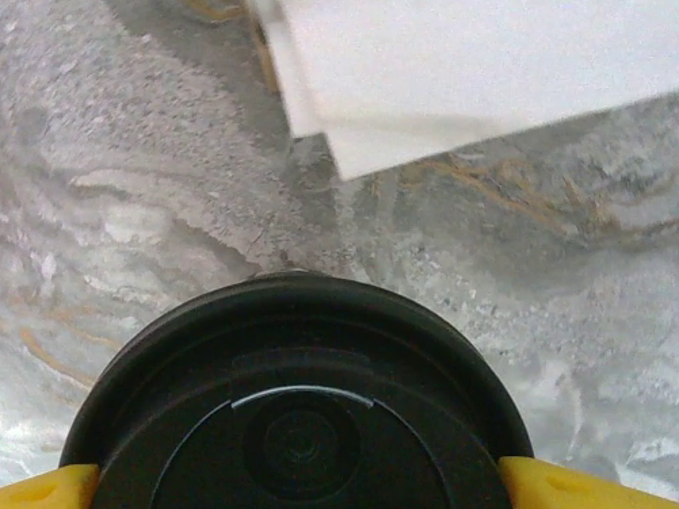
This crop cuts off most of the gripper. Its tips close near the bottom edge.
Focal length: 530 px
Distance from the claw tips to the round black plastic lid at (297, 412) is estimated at 0.019 m.
